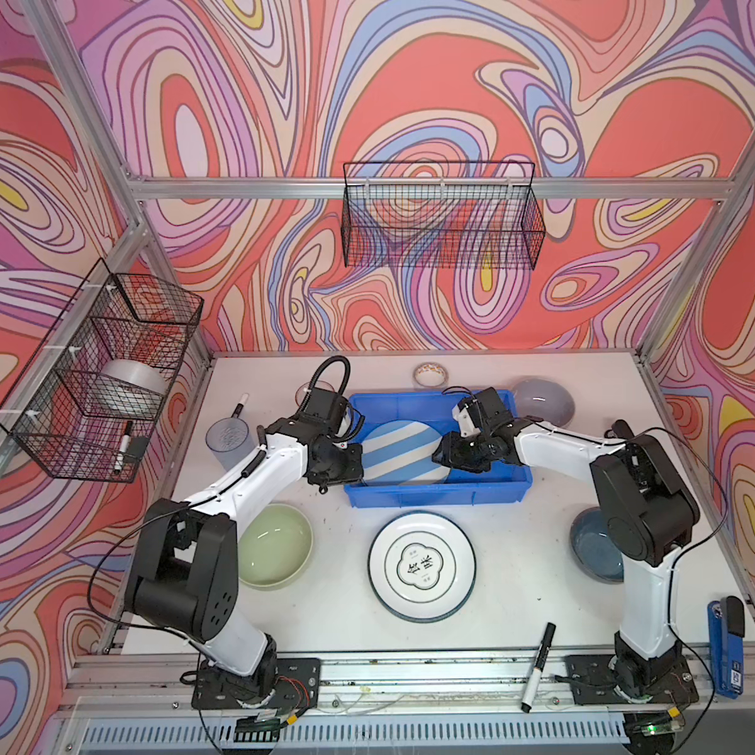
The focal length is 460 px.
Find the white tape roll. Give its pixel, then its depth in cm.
(122, 385), 70.8 cm
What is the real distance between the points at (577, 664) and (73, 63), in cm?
128.5
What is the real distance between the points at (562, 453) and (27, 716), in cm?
85.2
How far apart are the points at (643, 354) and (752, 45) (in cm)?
69.6
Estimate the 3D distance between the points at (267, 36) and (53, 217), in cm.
45.7
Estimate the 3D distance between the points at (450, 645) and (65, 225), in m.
0.961
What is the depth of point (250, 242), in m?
1.036
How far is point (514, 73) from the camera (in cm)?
81.0
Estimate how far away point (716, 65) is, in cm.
80.1
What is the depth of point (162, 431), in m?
1.064
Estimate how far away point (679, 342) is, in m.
1.147
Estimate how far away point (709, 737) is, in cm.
68.9
